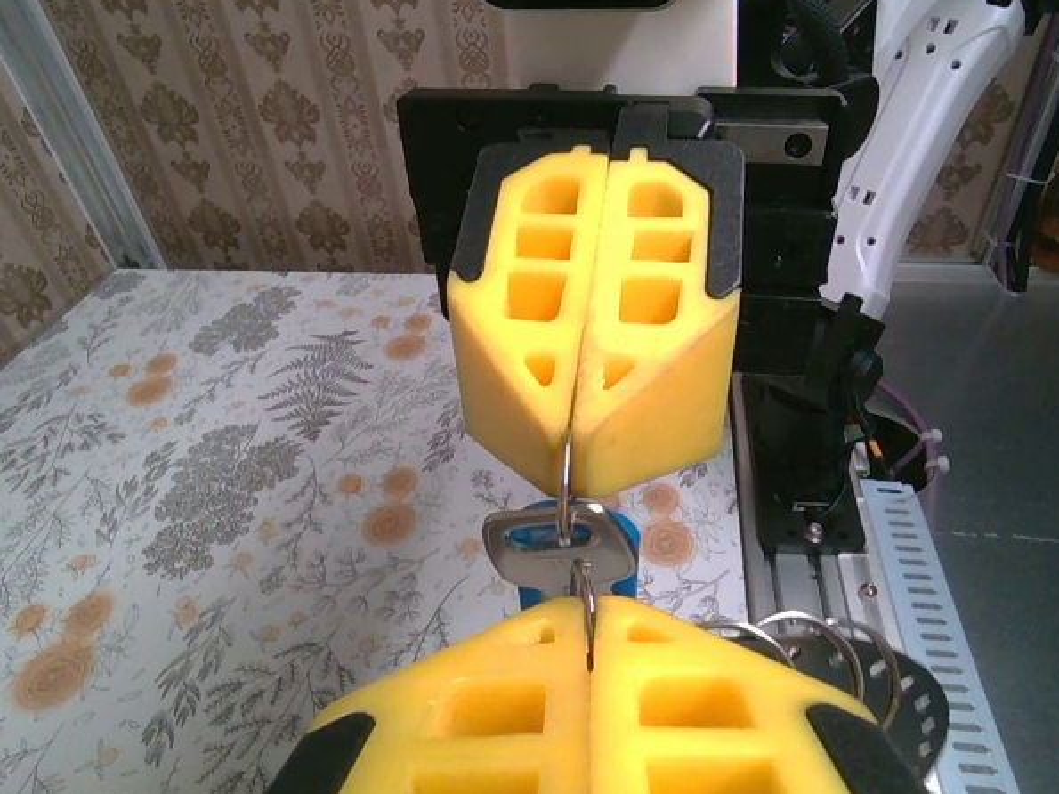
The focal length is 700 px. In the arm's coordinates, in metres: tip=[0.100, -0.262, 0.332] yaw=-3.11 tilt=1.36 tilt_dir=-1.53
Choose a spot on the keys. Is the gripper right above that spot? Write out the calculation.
Keys: pixel (556, 552)
Where the gripper would land: below the image
Error right in the image ≈ -0.005 m
Error up in the image ≈ 0.019 m
Image right, in the arm's axes = (cos(yaw), sin(yaw)) = (cos(-3.11), sin(-3.11)) = (-1.000, -0.032)
Image up, in the arm's axes = (-sin(yaw), cos(yaw)) = (0.032, -1.000)
Move = error right × image right + error up × image up = -0.005 × (-1.000, -0.032) + 0.019 × (0.032, -1.000) = (0.006, -0.019) m
Target = tip + move = (0.100, -0.262) + (0.006, -0.019) = (0.106, -0.281) m
Distance to move = √(0.006² + (-0.019)²) = 0.01992 m
Lined up (within 0.02 m)? 0.01992 < 0.02, so yes
